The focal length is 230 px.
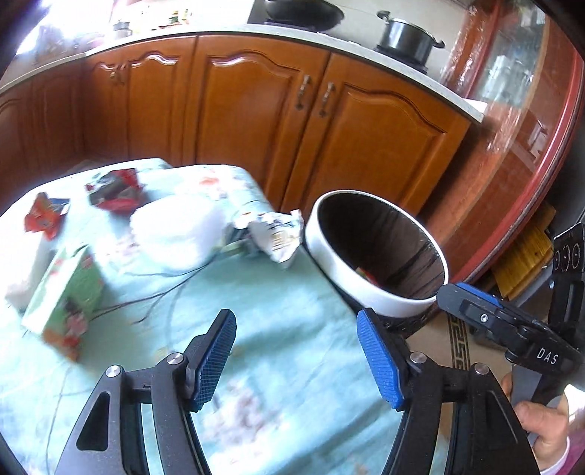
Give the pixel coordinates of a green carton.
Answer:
[64,296]

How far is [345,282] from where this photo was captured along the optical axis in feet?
0.740

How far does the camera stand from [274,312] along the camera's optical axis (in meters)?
0.192

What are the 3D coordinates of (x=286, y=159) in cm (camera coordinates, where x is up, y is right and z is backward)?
(26.1, -1.9, -75.3)

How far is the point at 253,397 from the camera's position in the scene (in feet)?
0.448

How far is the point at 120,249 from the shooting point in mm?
196

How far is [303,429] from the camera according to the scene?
0.123 meters

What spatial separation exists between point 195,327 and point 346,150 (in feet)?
2.174

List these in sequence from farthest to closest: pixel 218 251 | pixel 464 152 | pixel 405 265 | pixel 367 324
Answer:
pixel 464 152, pixel 405 265, pixel 218 251, pixel 367 324

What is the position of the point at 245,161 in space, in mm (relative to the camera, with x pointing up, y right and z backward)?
(275, -168, -799)

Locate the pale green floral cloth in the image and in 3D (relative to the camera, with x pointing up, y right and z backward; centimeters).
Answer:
(255, 318), at (-6.7, -3.1, -18.4)

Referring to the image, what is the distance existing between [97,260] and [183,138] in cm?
78.7

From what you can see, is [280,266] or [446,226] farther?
[446,226]

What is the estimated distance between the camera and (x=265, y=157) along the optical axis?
77.1 centimetres

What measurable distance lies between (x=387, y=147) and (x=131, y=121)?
1.078m

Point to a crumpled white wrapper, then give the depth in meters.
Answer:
(272, 236), 0.211 meters

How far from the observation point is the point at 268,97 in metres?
0.634

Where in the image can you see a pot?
(405,36)

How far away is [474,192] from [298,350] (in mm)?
671

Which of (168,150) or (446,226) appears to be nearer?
(446,226)

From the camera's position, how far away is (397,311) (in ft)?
0.729
